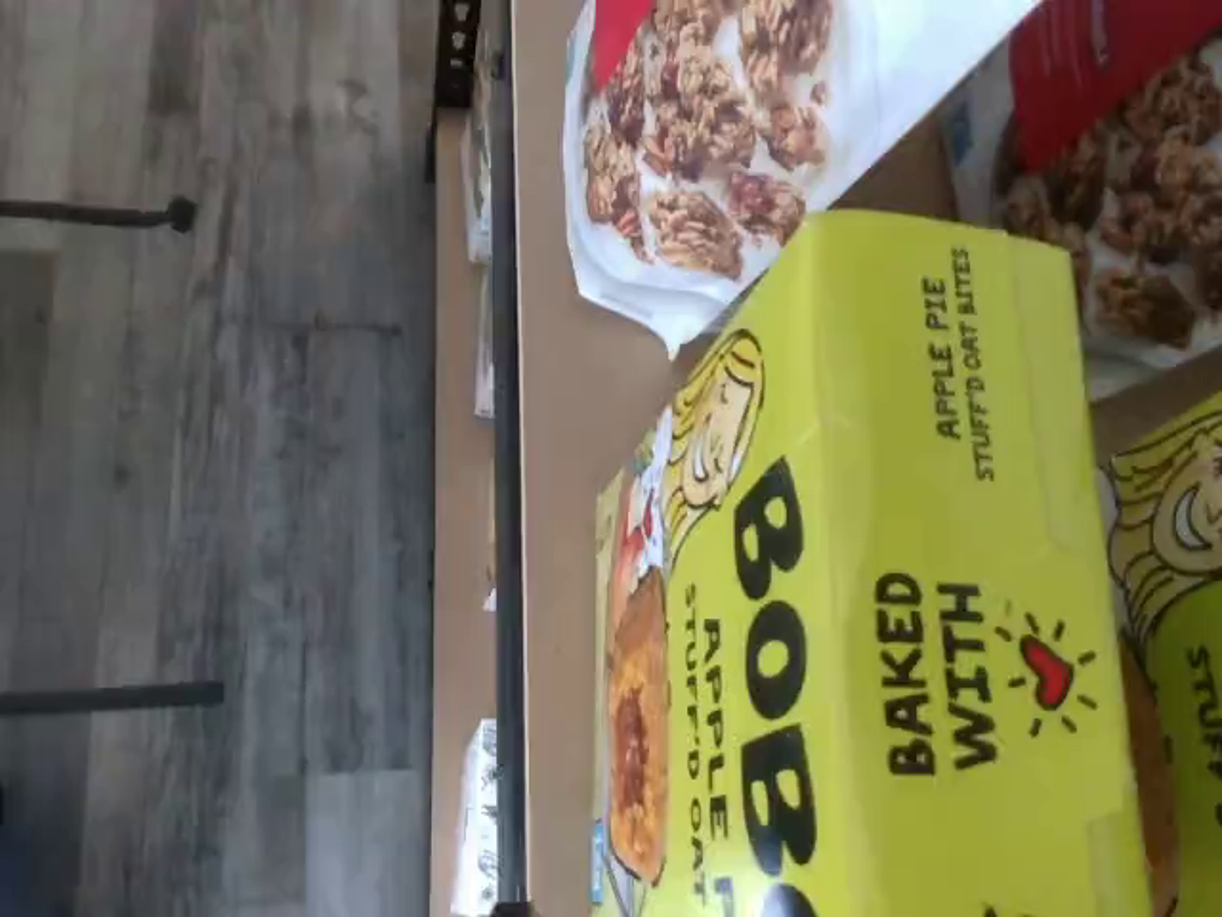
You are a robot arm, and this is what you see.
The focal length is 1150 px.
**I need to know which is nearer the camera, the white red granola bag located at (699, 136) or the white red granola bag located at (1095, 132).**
Pretty sure it's the white red granola bag located at (699, 136).

